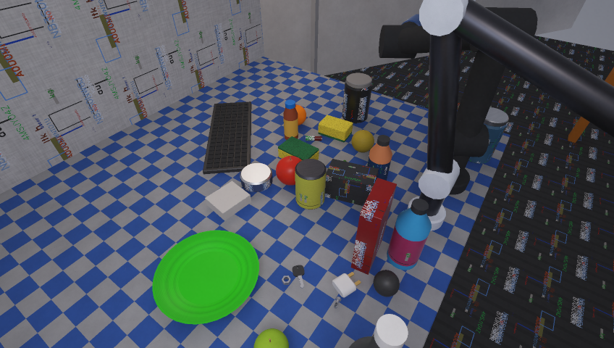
**which one closer to camera, pixel column 234, row 292 or the keyboard at column 229, row 138?**
pixel column 234, row 292

**Could you estimate how far the key at column 299, row 273 is from the camera?**
69 cm

**Work out how far the can at column 310, row 183 is from the camera's viewpoint.**
76 cm

**Range to pixel column 247, row 279?**
67 cm

**Less than 100 cm between the lens and pixel column 369, row 250? Reply YES or NO.**
YES

**How far away does pixel column 204, row 257 sit from the point where this was shot?**
72 cm

**Tell me how far into the scene pixel column 515, row 204 sits, measured from the camera.**
204 cm

**80 cm — is pixel column 268, row 335 closer than that to the camera? Reply YES or NO.**
YES

